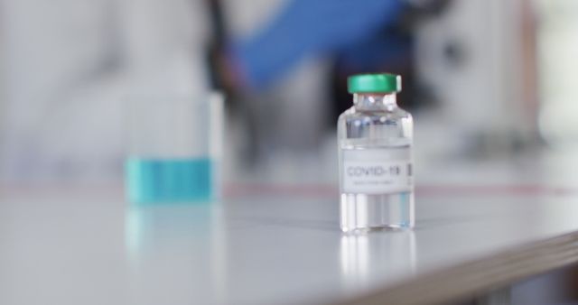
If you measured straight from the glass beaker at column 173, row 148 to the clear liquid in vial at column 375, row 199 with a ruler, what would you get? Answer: 258 mm
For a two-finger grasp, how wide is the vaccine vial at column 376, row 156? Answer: 28 mm
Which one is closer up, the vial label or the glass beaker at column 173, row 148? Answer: the vial label
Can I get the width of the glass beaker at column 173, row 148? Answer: 52 mm
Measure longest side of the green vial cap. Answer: 20 mm
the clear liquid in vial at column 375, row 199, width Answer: 28 mm
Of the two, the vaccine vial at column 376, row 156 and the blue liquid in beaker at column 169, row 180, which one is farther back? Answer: the blue liquid in beaker
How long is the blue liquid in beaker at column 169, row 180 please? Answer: 47 mm
